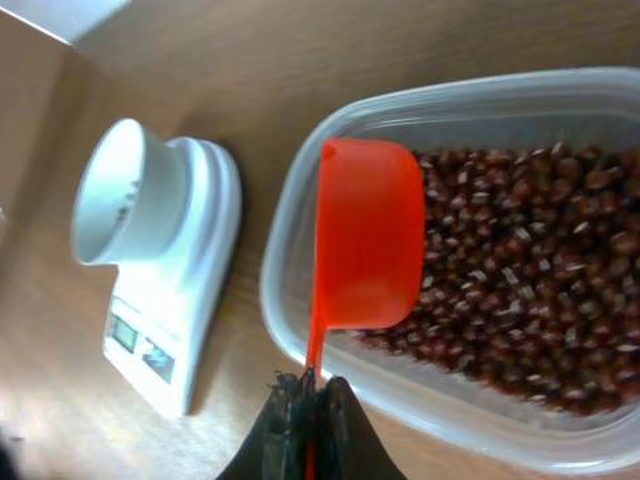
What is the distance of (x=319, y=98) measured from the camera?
329 millimetres

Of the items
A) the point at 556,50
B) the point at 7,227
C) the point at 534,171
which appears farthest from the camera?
the point at 7,227

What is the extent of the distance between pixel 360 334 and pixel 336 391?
11.4cm

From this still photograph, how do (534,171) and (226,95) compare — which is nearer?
(534,171)

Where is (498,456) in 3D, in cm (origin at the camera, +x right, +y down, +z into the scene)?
(5.0, 6.1, 12.0)

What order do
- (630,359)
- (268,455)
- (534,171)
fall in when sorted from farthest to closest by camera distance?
(534,171), (630,359), (268,455)

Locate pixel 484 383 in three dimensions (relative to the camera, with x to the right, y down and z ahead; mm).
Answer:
(62, 54, 162)

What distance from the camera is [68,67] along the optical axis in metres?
0.946

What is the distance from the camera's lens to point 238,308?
330mm

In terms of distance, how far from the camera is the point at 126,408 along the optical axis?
1.339ft

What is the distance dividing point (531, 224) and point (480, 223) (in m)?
0.019

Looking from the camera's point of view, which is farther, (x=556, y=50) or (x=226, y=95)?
(x=226, y=95)

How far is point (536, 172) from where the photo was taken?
6.26 inches

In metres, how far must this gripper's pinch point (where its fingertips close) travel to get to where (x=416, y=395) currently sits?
0.059

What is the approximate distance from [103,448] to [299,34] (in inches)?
16.90

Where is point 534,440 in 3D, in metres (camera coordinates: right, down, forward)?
(0.057, 0.054, 0.115)

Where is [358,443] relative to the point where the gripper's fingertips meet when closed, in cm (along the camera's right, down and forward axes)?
(0.6, -0.4, -3.0)

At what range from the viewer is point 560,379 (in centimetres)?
14.4

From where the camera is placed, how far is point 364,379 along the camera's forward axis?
0.511 feet

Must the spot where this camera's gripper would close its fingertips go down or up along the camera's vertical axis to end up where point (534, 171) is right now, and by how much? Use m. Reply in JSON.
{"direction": "up", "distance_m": 0.060}

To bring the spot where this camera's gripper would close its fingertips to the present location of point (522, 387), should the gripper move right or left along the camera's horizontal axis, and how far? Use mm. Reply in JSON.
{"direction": "right", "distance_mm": 71}

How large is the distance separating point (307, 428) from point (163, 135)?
0.497 metres

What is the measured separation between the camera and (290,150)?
13.27 inches

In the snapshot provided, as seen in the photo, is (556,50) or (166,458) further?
(166,458)

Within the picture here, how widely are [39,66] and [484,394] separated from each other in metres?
1.175

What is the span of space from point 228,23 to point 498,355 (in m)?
0.446

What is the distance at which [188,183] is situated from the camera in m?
0.340
